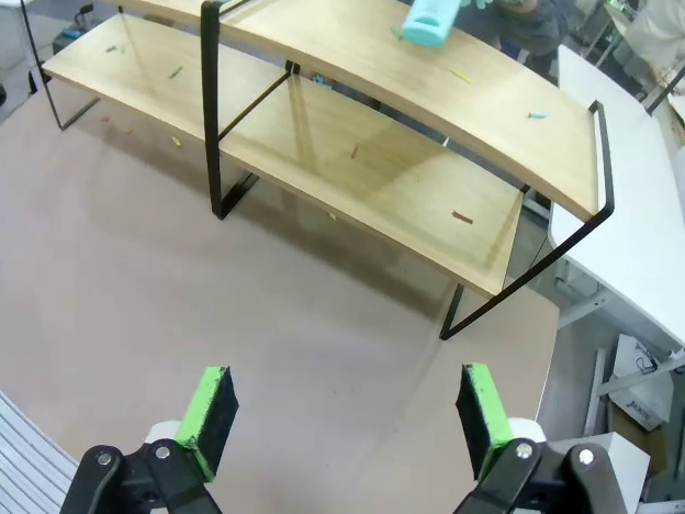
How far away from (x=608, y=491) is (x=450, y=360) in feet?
1.754

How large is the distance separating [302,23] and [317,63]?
6.2cm

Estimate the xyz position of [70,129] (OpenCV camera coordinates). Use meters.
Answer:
(-0.539, -0.258, 0.630)

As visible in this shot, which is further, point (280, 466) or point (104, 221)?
point (104, 221)

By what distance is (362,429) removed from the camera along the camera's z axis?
504 mm

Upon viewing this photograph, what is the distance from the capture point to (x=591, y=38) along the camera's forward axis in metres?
2.777

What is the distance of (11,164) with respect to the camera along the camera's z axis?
0.568 meters

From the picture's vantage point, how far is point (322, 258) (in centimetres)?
61.0

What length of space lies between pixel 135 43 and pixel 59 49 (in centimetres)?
154.8

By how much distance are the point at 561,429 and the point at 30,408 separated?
1.641 metres

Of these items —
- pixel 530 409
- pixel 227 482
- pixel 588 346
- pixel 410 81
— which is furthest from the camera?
pixel 588 346

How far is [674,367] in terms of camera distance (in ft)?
3.566

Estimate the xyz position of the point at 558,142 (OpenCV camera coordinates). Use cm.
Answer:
(20.6, -11.1, 33.1)

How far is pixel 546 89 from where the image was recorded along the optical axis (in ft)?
1.237

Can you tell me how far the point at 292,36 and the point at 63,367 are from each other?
514 mm

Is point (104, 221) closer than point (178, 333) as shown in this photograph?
No

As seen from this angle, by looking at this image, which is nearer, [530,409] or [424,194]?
[424,194]

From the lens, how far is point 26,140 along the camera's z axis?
59.8 cm

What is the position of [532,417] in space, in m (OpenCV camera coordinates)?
(0.308, 0.257, 0.553)

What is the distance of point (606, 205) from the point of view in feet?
0.927

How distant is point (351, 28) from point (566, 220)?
0.615 m

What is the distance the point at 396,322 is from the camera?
0.586 m

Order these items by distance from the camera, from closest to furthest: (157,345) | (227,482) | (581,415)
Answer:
(227,482) < (157,345) < (581,415)
